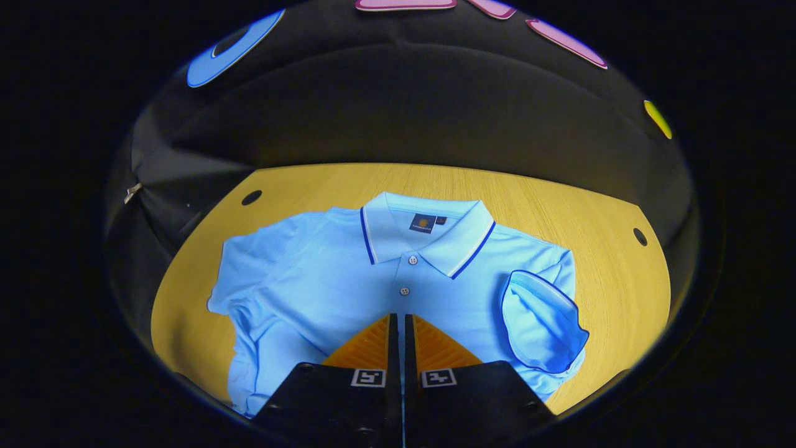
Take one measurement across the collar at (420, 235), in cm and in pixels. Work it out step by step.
Physical size ≈ 15.2 cm
Edge pixels: (362, 230), (486, 241)
Size in pixels = √((486 − 362)² + (241 − 230)²) = 124 px
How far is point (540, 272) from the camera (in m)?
0.18
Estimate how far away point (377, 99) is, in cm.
23.0
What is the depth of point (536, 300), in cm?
15.3
